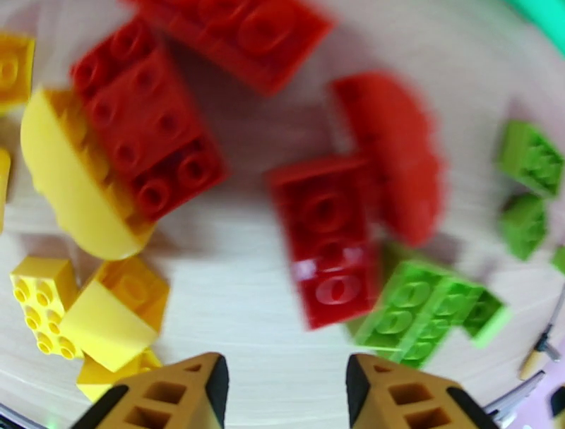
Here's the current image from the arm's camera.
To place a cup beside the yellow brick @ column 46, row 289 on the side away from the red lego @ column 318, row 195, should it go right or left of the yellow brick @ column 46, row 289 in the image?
left
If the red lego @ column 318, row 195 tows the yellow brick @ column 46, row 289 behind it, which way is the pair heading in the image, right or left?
right
